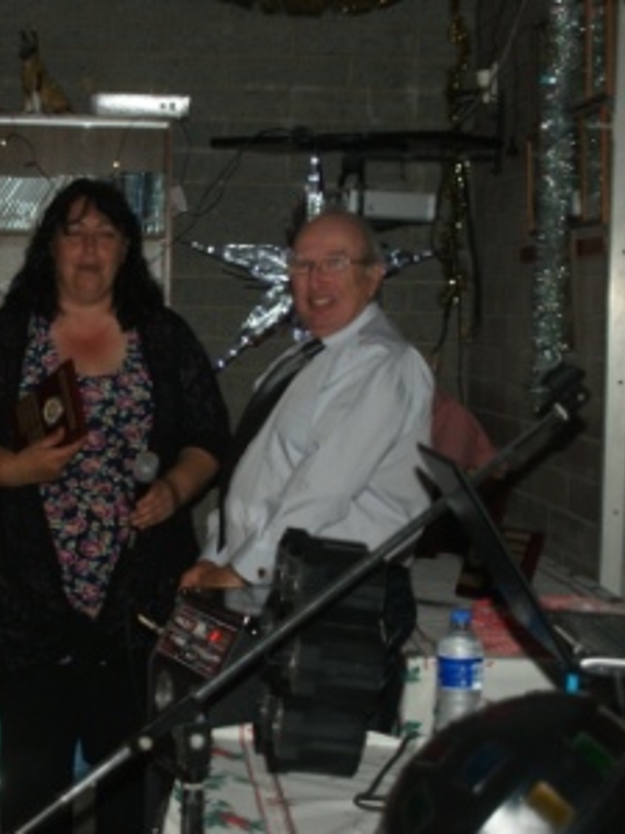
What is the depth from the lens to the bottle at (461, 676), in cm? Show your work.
Opposite edges: (459, 607), (454, 720)
True size across the view ~ 16.8 cm
Size in pixels = sqrt((459 - 454)**2 + (720 - 607)**2) = 113 px
Focal length ~ 2070 px
Distance from the camera = focal length * true size / size in pixels = 2070 * 16.8 / 113 = 307.8 cm
